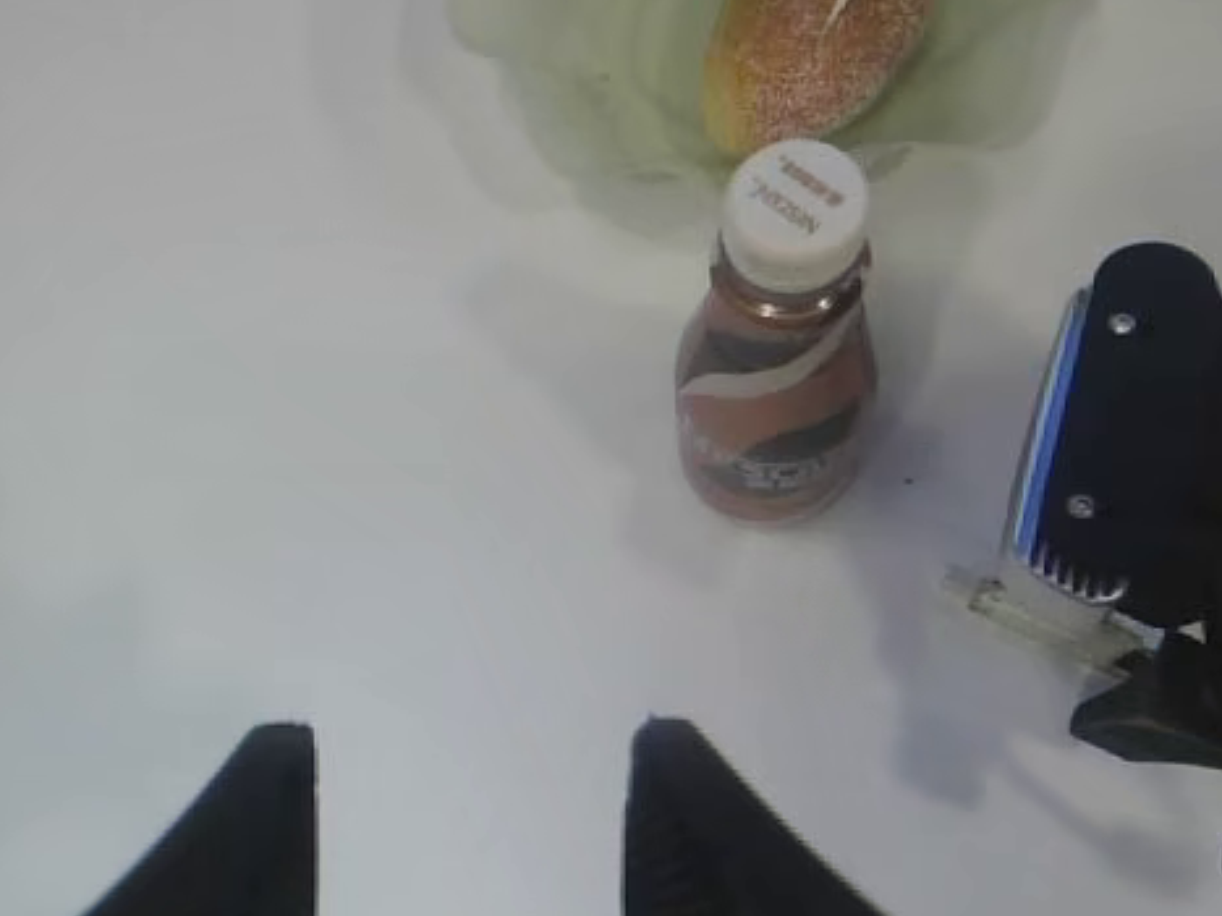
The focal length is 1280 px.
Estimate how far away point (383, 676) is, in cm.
43.9
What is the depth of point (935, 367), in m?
0.439
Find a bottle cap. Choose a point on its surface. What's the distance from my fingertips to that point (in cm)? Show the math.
Where the fingertips would meet: pixel (469, 815), depth ≈ 12.0 cm
Bottle cap: pixel (794, 205), depth ≈ 28.6 cm
Forward = object depth − fingertip depth = 28.6 − 12.0 = 16.6 cm
Right of the fingertips ≈ 7.5 cm
Down from the fingertips ≈ -9.2 cm
Straight-line distance = √(forward² + right² + down²) = √(16.6² + 7.5² + (-9.2)²) = 20.4 cm
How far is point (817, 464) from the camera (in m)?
0.371
